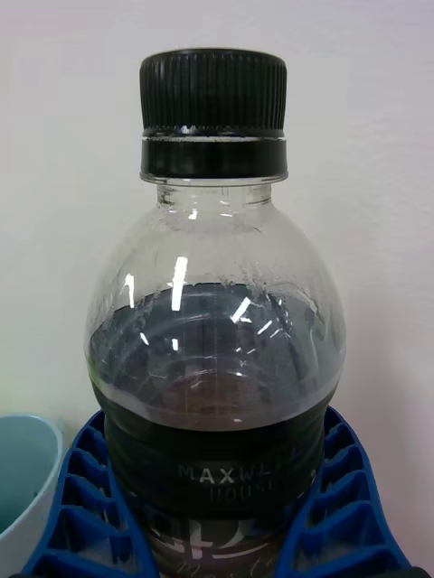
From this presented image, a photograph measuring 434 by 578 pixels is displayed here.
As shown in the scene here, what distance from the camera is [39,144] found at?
9.89 inches

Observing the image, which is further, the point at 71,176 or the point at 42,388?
the point at 42,388

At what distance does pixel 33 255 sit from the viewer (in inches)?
11.74

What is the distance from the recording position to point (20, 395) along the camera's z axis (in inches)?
15.54

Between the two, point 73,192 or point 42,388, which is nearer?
point 73,192

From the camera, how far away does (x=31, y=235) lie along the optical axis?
290 millimetres

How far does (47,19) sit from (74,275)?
0.560 feet

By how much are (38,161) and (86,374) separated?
0.19m

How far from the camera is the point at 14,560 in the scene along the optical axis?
9.67 inches

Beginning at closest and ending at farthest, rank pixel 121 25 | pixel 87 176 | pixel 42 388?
pixel 121 25
pixel 87 176
pixel 42 388

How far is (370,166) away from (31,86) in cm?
22.5

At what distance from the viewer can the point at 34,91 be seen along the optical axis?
0.24 metres

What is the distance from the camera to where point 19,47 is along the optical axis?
232 millimetres

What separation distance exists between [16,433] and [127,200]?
0.27 m

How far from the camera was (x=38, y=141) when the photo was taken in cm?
25.0

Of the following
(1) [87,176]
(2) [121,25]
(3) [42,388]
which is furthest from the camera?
(3) [42,388]

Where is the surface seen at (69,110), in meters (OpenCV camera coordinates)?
(-0.095, -0.120, 0.232)

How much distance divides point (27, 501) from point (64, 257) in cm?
28.1

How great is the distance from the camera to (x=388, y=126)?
0.18 meters

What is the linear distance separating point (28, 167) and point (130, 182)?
0.09 meters

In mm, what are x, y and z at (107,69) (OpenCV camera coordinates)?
(-65, -137, 216)

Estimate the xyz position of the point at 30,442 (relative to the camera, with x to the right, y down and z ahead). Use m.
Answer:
(-0.181, 0.149, 0.348)

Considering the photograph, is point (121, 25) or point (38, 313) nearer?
point (121, 25)
